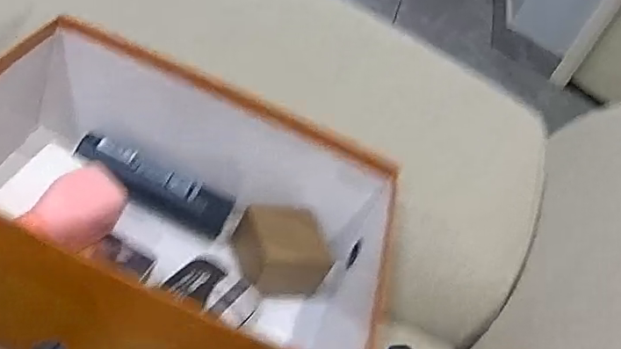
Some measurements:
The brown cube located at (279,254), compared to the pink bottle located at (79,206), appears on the right side in the image.
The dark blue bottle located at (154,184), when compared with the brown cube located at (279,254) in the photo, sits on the left.
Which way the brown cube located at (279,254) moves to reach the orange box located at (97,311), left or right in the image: left.
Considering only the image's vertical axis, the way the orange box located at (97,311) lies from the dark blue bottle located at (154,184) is down.
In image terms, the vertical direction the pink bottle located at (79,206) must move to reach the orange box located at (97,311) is down.
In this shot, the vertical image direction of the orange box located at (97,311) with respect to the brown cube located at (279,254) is down.
